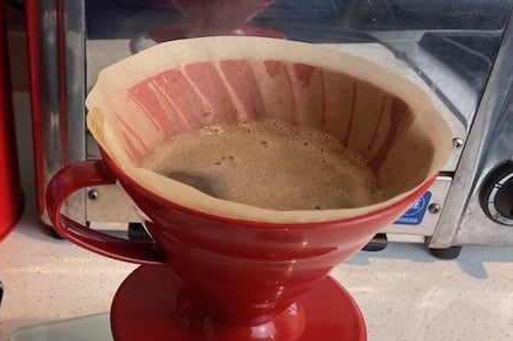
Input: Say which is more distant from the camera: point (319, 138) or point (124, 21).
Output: Point (124, 21) is more distant.
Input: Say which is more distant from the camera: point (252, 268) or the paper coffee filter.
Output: The paper coffee filter is more distant.
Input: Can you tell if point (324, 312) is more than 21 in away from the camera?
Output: no
